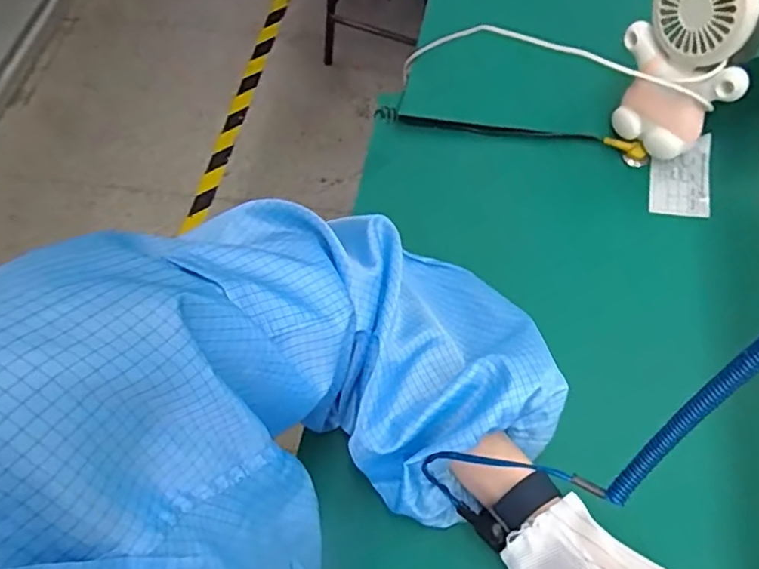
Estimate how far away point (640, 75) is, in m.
0.512
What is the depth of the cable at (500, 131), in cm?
54.1
